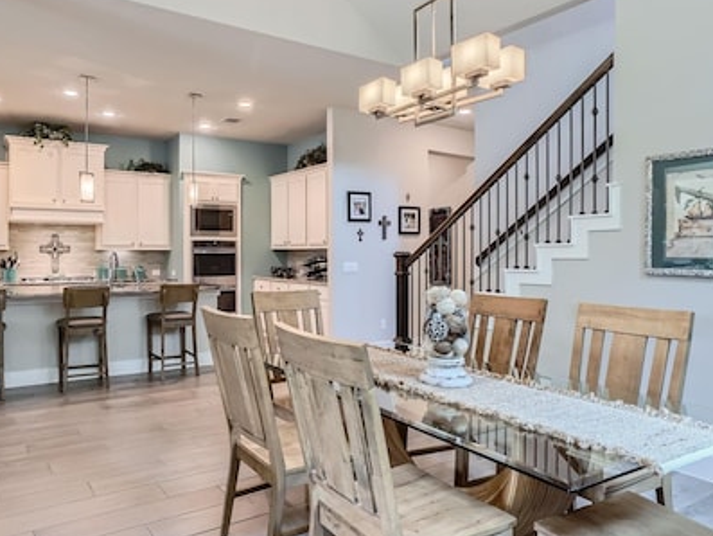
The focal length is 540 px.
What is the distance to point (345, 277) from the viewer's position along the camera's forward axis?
6.00 meters

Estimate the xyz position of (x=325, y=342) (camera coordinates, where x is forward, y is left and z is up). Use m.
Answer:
(1.48, 0.09, -0.20)

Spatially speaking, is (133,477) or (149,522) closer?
(149,522)

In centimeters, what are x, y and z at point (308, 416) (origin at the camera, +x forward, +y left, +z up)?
(171, 16, -46)

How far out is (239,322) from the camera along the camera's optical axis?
1.92 meters

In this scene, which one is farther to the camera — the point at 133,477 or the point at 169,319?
the point at 169,319

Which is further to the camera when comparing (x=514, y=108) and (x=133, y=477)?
(x=514, y=108)

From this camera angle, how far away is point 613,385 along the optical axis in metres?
2.39

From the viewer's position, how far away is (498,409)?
1.96 metres

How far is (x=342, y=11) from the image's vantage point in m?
4.30

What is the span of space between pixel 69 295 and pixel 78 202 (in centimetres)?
236

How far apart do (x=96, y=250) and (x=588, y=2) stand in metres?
6.15

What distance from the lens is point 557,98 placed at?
4928mm

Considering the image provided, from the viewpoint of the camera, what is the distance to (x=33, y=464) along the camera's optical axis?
3.01 meters

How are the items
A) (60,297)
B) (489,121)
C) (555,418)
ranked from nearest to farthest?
(555,418)
(60,297)
(489,121)

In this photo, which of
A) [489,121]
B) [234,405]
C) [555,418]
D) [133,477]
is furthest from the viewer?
[489,121]

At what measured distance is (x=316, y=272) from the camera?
6915mm

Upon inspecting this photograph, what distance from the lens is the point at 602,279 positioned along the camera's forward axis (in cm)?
364

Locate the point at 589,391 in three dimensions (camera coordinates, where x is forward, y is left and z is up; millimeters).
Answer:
(2274, -902, -478)

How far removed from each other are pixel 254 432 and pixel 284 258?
5.88 m

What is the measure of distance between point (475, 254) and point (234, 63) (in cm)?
296

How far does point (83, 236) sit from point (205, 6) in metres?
4.42

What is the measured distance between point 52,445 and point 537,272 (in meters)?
3.46
